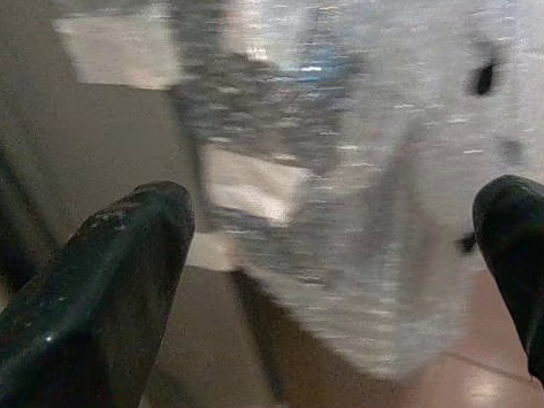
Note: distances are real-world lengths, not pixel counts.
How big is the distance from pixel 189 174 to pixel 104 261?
21.9cm

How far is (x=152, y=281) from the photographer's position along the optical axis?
0.261 feet

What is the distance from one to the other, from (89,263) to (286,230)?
19.9 centimetres

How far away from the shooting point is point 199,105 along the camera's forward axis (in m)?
0.240

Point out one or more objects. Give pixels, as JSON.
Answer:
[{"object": "bubble wrap", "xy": [365, 137]}]

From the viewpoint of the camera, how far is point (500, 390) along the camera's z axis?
0.863 metres

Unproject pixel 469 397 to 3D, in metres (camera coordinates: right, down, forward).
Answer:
(0.368, 0.360, 0.865)

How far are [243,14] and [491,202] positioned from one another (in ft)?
0.468

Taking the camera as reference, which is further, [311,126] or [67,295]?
[311,126]

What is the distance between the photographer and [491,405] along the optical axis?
33.51 inches

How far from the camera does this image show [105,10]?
0.760ft

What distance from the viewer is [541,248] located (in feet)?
0.240

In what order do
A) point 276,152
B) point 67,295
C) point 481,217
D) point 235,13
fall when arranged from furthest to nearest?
point 276,152 → point 235,13 → point 481,217 → point 67,295

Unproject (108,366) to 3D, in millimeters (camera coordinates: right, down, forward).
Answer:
(-22, 22, 66)

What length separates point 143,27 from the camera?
228 millimetres

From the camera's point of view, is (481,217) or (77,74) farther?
(77,74)

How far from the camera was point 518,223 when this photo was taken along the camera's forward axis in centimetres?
8.1

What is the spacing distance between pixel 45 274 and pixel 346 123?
0.569 ft
